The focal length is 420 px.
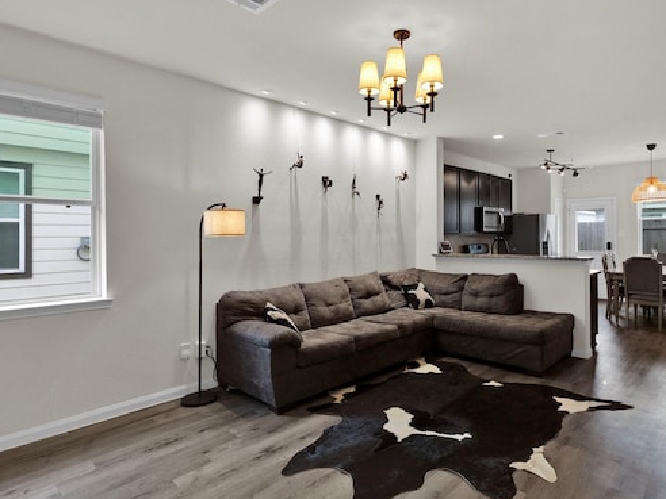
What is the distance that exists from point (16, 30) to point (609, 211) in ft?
30.2

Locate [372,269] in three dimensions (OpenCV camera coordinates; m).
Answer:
(0.54, 0.26, 5.45)

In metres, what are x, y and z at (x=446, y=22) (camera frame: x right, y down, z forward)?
(0.75, -1.51, 2.68)

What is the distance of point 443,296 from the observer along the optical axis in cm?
519

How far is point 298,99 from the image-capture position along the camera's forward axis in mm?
4337

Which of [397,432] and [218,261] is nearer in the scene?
[397,432]

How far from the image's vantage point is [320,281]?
15.6ft

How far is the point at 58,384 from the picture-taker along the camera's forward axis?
321 cm

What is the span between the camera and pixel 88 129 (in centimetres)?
337

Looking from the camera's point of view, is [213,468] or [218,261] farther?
[218,261]

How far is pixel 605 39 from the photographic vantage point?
283 centimetres

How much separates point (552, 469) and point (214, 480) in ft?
6.37

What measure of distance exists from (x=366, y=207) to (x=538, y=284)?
7.54 feet

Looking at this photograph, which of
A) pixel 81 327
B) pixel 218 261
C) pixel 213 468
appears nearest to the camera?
pixel 213 468

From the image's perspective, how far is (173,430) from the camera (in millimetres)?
3165

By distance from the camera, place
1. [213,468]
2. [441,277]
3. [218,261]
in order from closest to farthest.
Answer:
[213,468], [218,261], [441,277]

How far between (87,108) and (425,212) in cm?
420

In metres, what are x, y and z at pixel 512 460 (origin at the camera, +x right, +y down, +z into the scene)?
(1.09, 1.27, 2.48)

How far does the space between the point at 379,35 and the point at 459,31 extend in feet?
1.82

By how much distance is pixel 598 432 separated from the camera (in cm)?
277

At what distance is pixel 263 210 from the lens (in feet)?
14.3

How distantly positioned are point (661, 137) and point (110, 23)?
6791 mm

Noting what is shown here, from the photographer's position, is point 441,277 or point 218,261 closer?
point 218,261
